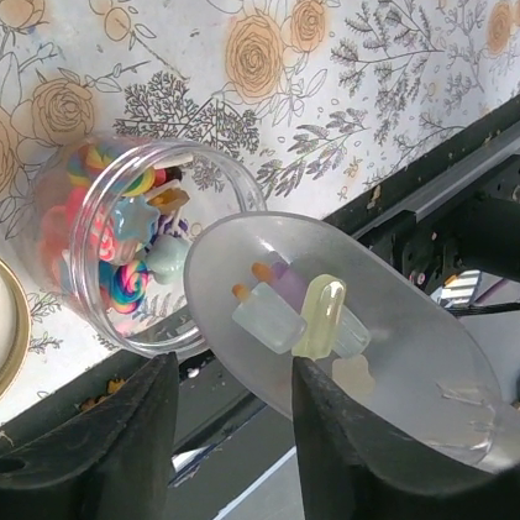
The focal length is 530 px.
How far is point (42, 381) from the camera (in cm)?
24.6
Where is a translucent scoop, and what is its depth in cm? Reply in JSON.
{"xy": [432, 397], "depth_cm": 16.0}
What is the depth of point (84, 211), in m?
0.186
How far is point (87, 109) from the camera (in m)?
0.218
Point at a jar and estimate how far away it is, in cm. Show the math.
Position in the image: (109, 220)
Edges: (93, 327), (171, 140)
Apparent size = √((171 − 93)² + (327 − 140)²) = 203 px
Real size ≈ 7.6 cm
Distance from the camera = focal length × real size ÷ apparent size = 530 × 7.6 ÷ 203 = 19.8 cm
